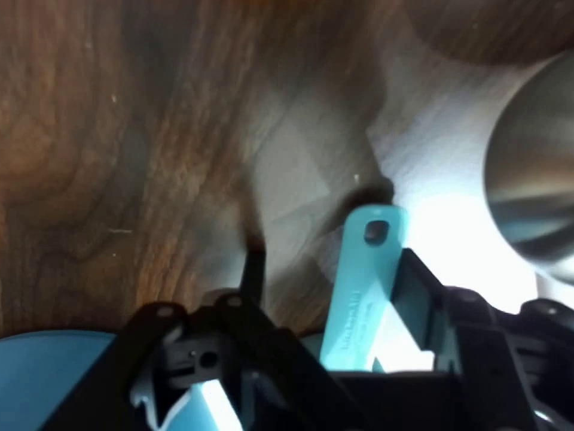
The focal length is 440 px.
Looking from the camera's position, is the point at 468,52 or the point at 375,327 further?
the point at 375,327

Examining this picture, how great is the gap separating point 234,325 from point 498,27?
0.097m

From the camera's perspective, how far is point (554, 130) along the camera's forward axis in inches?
4.25

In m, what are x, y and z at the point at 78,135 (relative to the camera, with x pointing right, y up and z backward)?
(-0.057, 0.022, -0.116)

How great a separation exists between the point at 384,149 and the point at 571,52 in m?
0.051

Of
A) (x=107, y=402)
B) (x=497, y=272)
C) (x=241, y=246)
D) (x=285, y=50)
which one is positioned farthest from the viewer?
(x=497, y=272)

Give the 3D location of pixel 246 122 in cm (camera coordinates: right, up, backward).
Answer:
(-1.1, 2.6, -12.0)

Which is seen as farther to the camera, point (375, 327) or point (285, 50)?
point (375, 327)

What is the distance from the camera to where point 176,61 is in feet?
0.340

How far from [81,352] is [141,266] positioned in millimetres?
54

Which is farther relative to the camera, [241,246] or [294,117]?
[241,246]

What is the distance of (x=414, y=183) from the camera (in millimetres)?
151

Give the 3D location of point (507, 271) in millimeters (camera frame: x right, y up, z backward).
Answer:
(99, -25, -206)

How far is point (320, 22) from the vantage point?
102mm

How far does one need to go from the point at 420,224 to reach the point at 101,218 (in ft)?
0.376

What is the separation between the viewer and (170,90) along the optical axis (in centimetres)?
10.9

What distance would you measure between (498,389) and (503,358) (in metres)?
0.013

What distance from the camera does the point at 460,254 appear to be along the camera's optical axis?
0.190m

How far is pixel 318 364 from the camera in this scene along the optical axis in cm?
9.2

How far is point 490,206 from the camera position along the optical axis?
12.5 centimetres

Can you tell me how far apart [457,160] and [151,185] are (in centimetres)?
9.7

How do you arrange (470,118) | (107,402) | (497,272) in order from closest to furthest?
1. (107,402)
2. (470,118)
3. (497,272)

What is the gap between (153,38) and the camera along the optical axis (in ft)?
0.322
